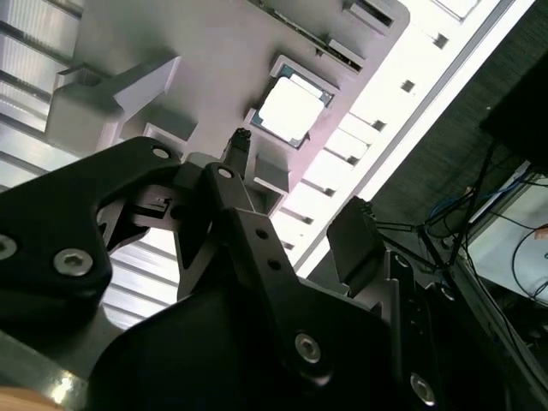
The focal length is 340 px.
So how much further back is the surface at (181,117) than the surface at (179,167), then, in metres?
0.19 metres.
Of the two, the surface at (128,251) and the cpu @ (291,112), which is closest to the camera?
The cpu @ (291,112).
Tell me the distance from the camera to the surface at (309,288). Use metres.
0.08 metres.
